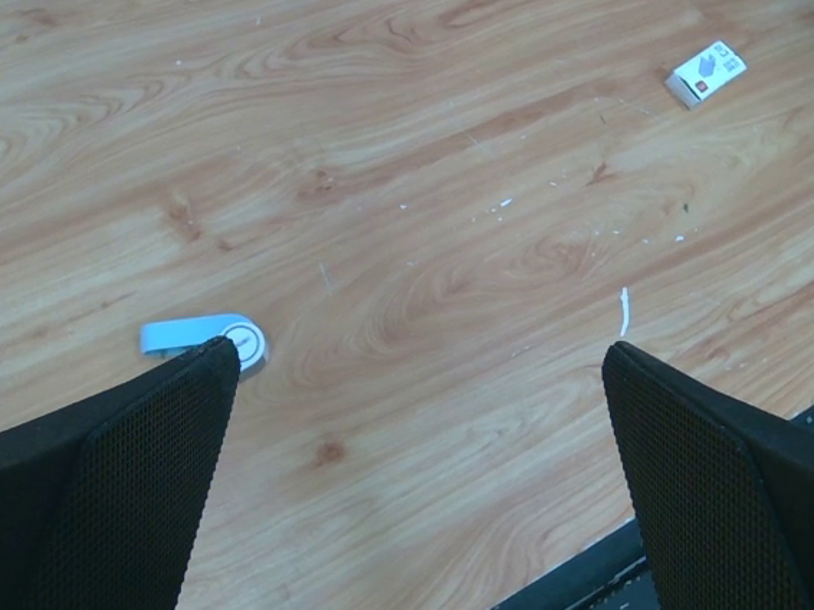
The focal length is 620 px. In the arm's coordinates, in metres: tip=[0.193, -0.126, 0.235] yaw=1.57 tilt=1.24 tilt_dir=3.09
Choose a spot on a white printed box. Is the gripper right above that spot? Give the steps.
White printed box: at (708, 71)
Going straight down, the gripper lands at: (371, 442)
Gap right in the picture ≈ 0.239 m
Gap up in the picture ≈ 0.274 m
Picture right, in the arm's axes = (cos(yaw), sin(yaw)) = (cos(1.57), sin(1.57)) = (0.001, 1.000)
Picture up, in the arm's axes = (-sin(yaw), cos(yaw)) = (-1.000, 0.001)
Move = gap right × picture right + gap up × picture up = 0.239 × (0.001, 1.000) + 0.274 × (-1.000, 0.001) = (-0.274, 0.239) m
Target = tip + move = (0.193, -0.126) + (-0.274, 0.239) = (-0.081, 0.113) m
Distance to move = √((-0.274)² + 0.239²) = 0.364 m
Lined up (within 0.02 m)? 0.364 ≥ 0.02, so no
